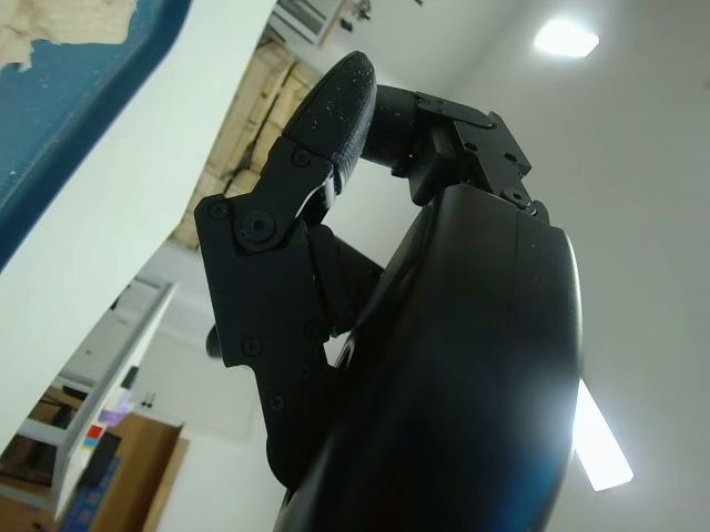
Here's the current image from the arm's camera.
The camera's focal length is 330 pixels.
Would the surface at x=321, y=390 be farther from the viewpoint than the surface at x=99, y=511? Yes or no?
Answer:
no
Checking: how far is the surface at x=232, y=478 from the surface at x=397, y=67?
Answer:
4.70 m
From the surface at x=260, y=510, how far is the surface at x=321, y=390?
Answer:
3.90 m
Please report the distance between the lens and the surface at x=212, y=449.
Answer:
3.22 m
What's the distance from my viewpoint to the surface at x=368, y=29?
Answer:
3.57 m
